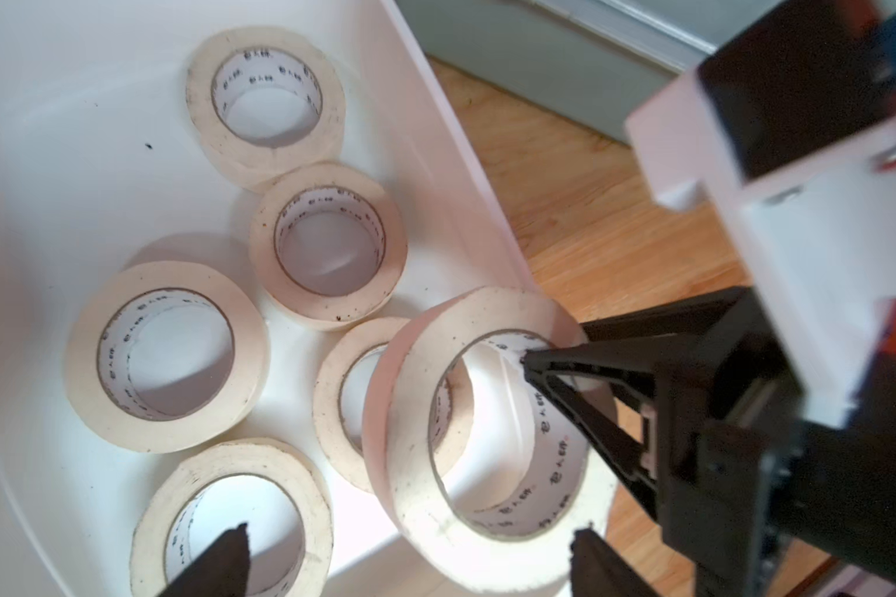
Question: Turning the image 90 degrees counterclockwise, in which half would the art tape roll @ (161, 286) land, bottom or top?
Answer: bottom

Question: Relative to the art tape roll @ (161, 286), is the camera's pointing error a leftward one?
Answer: no

